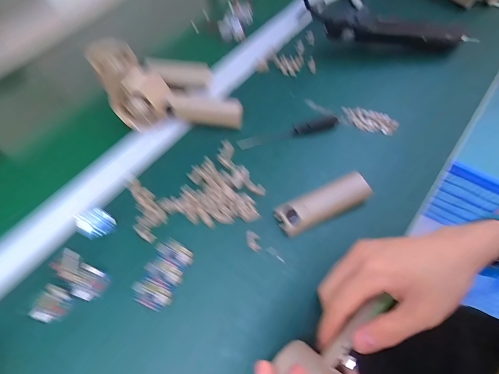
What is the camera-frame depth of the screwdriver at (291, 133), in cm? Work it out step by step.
Opposite edges: (239, 148), (338, 119)
Real size across the view ≈ 13.8 cm
Size in the image = √((338 - 239)² + (148 - 119)²) = 103 px
Focal length ≈ 280 px
Distance = focal length × real size / size in the image = 280 × 13.8 / 103 = 37.5 cm
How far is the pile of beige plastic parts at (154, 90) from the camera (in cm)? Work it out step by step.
Opposite edges: (88, 61), (241, 104)
Real size across the view ≈ 22.0 cm
Size in the image = √((241 - 88)² + (104 - 61)²) = 159 px
Distance = focal length × real size / size in the image = 280 × 22.0 / 159 = 38.7 cm
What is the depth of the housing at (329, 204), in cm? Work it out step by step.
Opposite edges: (279, 226), (367, 182)
Real size across the view ≈ 11.1 cm
Size in the image = √((367 - 279)² + (226 - 182)²) = 98 px
Distance = focal length × real size / size in the image = 280 × 11.1 / 98 = 31.7 cm
